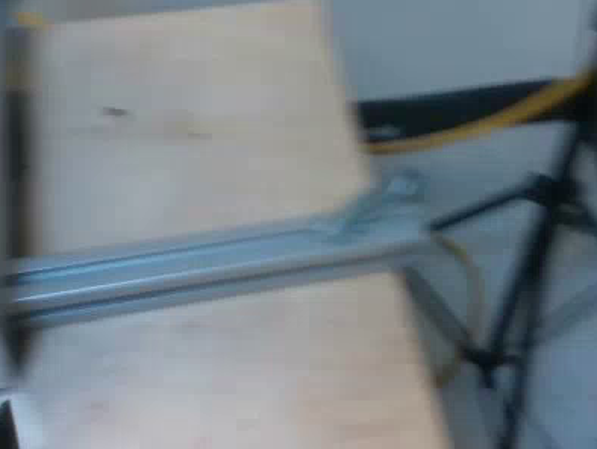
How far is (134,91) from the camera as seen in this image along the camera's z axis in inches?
25.62

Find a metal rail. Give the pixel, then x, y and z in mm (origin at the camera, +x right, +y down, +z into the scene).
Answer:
(211, 258), at (-50, 20, 530)

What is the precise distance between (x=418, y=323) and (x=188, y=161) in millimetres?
878

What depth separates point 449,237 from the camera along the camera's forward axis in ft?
5.183

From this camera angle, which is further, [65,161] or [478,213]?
[478,213]

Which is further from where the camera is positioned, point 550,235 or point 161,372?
point 550,235

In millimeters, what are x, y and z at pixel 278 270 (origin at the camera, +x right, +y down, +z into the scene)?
(-12, 27, 540)

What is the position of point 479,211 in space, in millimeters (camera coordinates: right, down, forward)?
(222, -16, 1134)

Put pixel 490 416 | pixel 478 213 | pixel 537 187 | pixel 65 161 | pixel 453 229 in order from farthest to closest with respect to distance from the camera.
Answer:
pixel 453 229, pixel 490 416, pixel 478 213, pixel 537 187, pixel 65 161

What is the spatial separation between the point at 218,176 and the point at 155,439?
0.188 meters

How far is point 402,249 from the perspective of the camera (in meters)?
0.549

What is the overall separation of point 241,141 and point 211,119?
0.030 meters

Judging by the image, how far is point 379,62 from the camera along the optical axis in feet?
4.808

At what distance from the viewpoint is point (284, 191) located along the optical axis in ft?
1.954

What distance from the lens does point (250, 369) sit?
512 mm

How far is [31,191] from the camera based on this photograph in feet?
1.941

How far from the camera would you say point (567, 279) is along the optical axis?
5.020ft

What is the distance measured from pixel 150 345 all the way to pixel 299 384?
0.087m

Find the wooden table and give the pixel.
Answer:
[256, 445]
